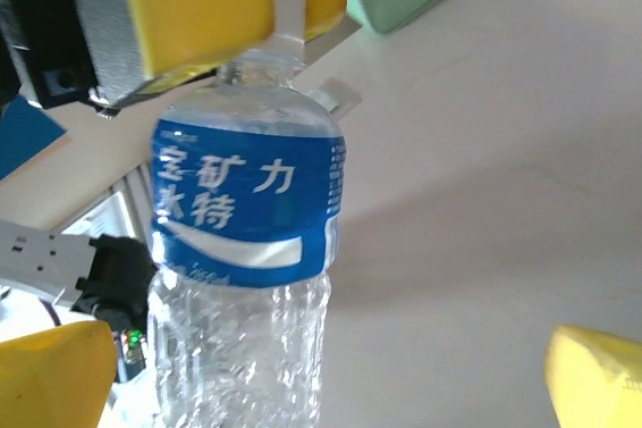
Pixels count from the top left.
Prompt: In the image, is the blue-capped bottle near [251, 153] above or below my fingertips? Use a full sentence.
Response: In the image, the blue-capped bottle near [251, 153] is above the fingertips.

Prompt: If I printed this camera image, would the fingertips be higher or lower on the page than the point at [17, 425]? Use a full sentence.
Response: The fingertips are higher in the camera image.

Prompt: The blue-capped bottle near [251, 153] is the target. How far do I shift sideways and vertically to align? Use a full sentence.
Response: The lateral and vertical move bringing the gripper in line with the blue-capped bottle near [251, 153] is 2.1 cm to the left and 2.6 cm up.

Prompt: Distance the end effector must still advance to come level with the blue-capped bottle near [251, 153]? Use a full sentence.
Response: The approach-axis offset between the TCP and the blue-capped bottle near [251, 153] is 4.3 cm.

